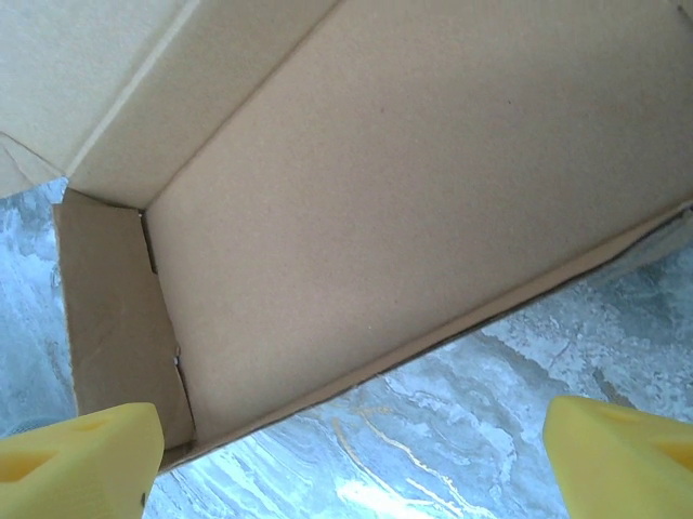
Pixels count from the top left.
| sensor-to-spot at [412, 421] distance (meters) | 0.162 |
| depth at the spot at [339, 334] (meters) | 0.183 |
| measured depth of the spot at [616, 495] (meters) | 0.071 |
